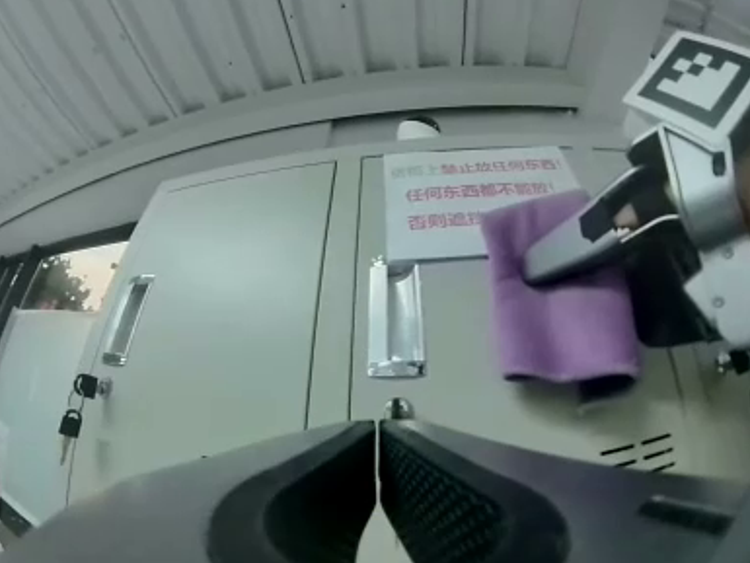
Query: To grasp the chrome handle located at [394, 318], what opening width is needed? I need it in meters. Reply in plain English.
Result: The breadth of the chrome handle located at [394, 318] is about 0.041 meters.
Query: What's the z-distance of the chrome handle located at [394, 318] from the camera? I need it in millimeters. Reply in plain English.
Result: The range from the camera to the chrome handle located at [394, 318] is 229 millimeters.
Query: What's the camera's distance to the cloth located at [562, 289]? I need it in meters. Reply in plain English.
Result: Seen from the camera, the cloth located at [562, 289] lies at a depth of 0.174 meters.
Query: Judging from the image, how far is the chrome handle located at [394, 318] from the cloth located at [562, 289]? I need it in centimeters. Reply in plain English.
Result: The segment joining the chrome handle located at [394, 318] and the cloth located at [562, 289] has a length of 12.3 centimeters.
